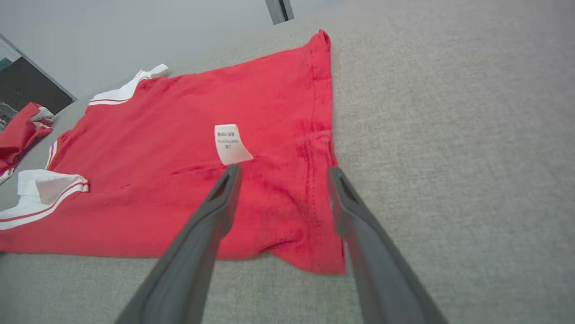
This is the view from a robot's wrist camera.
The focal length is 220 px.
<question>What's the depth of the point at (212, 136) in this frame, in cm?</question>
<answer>21.2 centimeters</answer>
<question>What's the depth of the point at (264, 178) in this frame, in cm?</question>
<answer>16.3 centimeters</answer>
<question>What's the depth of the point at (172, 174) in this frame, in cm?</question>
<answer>19.9 centimeters</answer>
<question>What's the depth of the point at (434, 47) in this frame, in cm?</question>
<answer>19.7 centimeters</answer>
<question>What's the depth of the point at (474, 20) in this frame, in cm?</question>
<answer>20.7 centimeters</answer>
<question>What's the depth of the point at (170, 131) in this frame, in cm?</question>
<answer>23.8 centimeters</answer>
